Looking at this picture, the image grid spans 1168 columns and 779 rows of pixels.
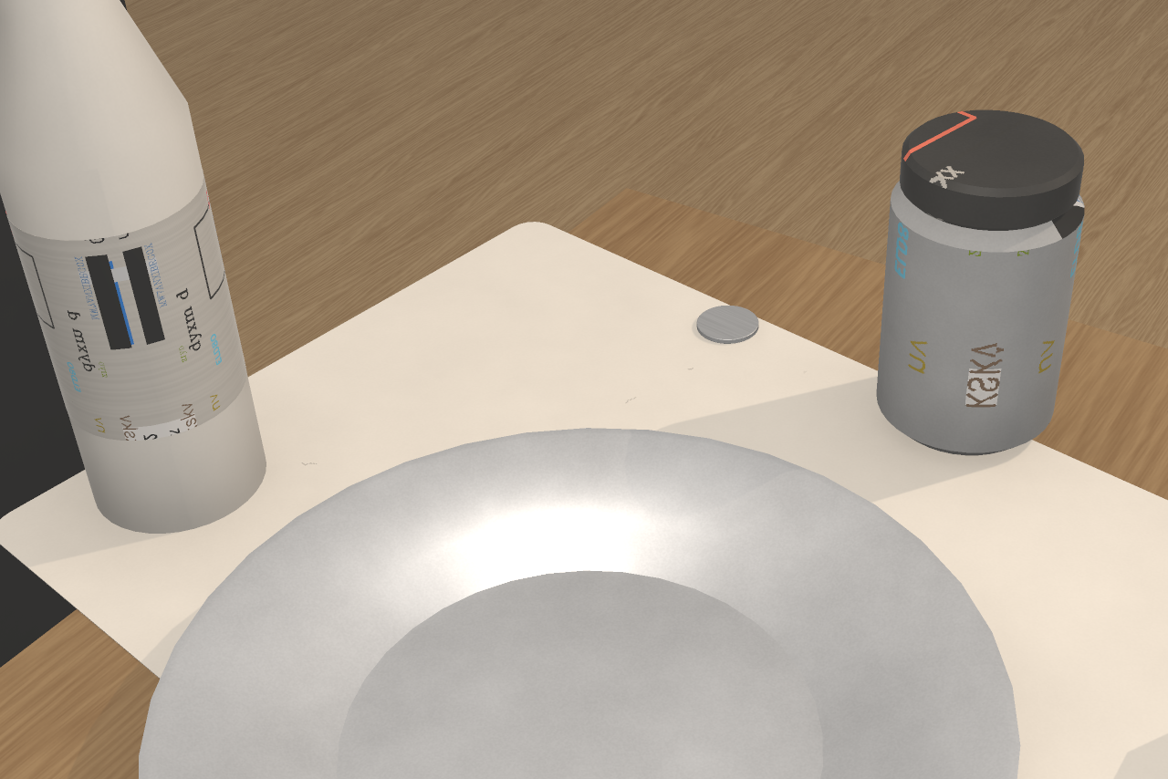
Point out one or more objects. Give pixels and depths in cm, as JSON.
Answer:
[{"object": "coin", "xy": [727, 324], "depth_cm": 61.4}]

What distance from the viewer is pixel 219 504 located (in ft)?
1.757

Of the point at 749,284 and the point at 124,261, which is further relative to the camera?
the point at 749,284

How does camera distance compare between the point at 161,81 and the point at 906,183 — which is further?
the point at 906,183

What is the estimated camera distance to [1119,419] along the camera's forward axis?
558 mm

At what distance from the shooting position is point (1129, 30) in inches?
95.32

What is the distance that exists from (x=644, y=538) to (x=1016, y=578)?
0.117 m

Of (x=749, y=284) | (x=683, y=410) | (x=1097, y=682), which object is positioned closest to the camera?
(x=1097, y=682)

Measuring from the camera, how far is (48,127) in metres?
0.449

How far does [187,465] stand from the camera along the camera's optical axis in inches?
20.50

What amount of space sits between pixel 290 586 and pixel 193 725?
0.195 ft

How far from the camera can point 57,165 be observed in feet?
1.482

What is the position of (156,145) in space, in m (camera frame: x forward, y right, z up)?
(0.462, -0.124, 0.071)

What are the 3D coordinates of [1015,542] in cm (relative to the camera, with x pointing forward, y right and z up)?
(50.9, 13.8, -4.9)

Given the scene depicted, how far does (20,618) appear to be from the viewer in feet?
3.125

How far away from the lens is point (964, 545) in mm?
509

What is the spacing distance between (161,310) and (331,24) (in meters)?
2.205

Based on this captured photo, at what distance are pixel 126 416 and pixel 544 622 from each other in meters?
0.149
